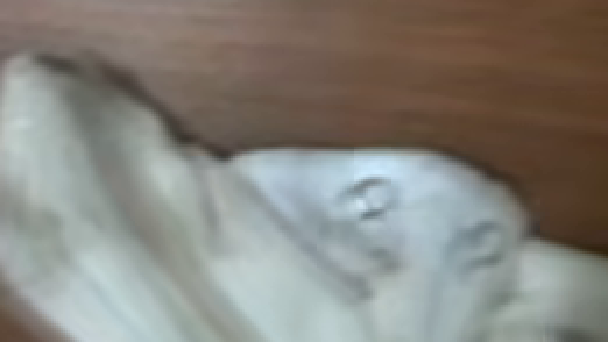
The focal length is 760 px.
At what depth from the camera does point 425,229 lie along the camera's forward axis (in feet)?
0.56

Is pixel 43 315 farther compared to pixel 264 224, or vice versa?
pixel 43 315

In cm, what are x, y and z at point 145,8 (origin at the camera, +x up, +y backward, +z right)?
(3.8, -17.7, -3.6)

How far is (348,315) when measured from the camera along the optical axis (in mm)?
177

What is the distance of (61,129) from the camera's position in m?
0.18

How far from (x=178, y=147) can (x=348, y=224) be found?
44mm

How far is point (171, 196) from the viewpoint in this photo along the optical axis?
18.3 cm

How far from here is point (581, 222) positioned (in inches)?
6.46

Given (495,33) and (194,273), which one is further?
(194,273)

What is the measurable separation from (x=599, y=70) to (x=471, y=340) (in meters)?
0.07

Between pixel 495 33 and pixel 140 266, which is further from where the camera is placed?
pixel 140 266

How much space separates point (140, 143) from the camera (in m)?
0.18

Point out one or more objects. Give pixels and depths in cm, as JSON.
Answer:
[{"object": "white cloth", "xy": [229, 289], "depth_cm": 18.3}]

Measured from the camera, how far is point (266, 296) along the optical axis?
181 millimetres

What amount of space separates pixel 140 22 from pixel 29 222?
0.185 feet

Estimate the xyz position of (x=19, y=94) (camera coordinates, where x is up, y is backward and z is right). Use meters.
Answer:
(0.018, -0.187, -0.066)

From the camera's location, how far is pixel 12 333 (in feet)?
0.67

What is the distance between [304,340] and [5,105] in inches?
3.56
